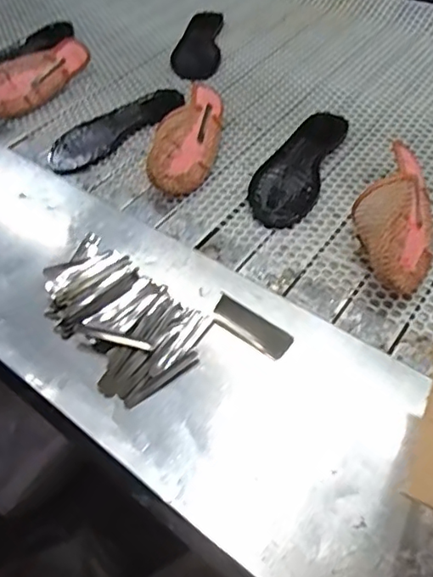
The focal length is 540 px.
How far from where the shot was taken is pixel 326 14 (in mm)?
1033

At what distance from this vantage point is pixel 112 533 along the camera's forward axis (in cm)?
111.3

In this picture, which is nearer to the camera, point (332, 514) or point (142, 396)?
point (332, 514)

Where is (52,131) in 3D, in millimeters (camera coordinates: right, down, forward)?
(-274, -263, 871)

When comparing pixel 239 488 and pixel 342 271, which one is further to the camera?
pixel 342 271

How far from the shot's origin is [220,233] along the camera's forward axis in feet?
2.318

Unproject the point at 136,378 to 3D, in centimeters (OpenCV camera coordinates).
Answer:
(-8.0, 8.8, 54.2)

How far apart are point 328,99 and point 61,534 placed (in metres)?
0.963

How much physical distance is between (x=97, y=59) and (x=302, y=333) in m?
0.690

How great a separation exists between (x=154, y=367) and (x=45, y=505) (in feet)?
2.383

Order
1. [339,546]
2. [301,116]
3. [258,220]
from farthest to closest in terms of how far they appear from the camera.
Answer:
[301,116]
[258,220]
[339,546]

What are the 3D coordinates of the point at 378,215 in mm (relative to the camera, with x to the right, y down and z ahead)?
(186, -85, 629)

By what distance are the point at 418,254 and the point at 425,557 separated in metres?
0.332

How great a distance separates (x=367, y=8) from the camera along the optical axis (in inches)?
40.63

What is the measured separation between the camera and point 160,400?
53.1cm

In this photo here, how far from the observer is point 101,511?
1.122 metres

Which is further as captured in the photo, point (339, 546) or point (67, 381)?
point (67, 381)

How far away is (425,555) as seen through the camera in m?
0.395

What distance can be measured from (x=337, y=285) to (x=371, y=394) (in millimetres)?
153

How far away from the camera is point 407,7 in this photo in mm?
1027

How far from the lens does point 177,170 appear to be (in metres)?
0.731

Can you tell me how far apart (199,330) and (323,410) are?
14.6 centimetres

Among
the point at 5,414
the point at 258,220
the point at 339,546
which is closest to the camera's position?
the point at 339,546
